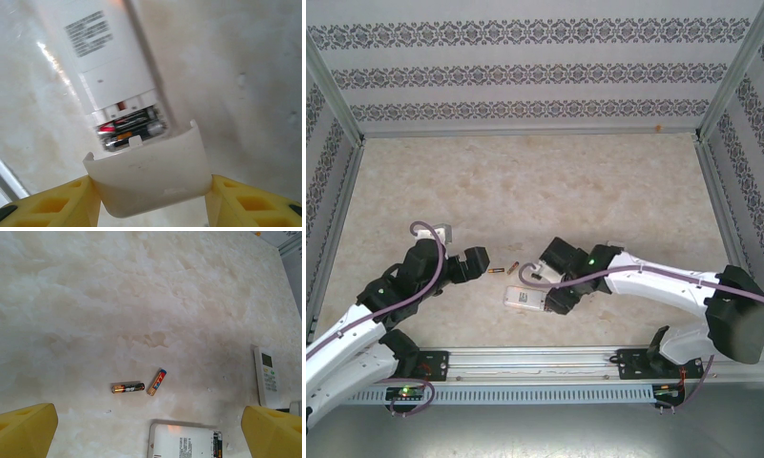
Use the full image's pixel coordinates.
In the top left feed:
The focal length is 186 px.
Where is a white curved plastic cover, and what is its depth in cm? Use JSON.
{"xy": [151, 175], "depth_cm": 8.5}
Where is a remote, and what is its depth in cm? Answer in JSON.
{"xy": [112, 71], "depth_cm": 12.0}
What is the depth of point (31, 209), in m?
0.063
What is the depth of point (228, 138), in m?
0.145
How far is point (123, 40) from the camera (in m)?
0.117
